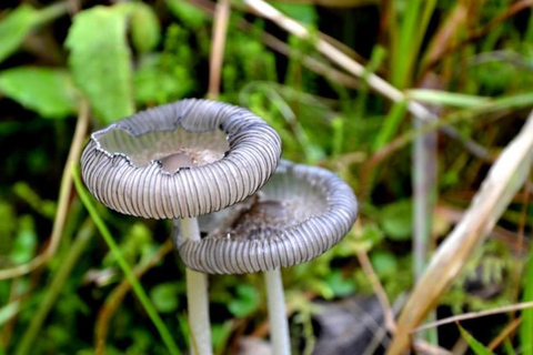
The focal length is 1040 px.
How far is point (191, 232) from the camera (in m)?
0.158
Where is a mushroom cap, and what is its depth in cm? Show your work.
Pixel: (181, 159)
Opposite edges: (81, 172), (279, 145)
Span in pixels = √((279 − 81)² + (172 − 145)²) = 200 px
Real span ≈ 2.8 cm
Depth = focal length × real span ÷ span in pixels = 1040 × 2.8 ÷ 200 = 14.6 cm
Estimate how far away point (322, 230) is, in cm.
15.4
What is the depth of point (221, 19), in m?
0.212
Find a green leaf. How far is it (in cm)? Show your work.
Pixel: (102, 60)
Opposite edges: (94, 7), (111, 121)
Span in pixels = √((111 − 94)² + (121 − 7)²) = 115 px
Real span ≈ 2.2 cm
Depth = focal length × real span ÷ span in pixels = 1040 × 2.2 ÷ 115 = 19.9 cm
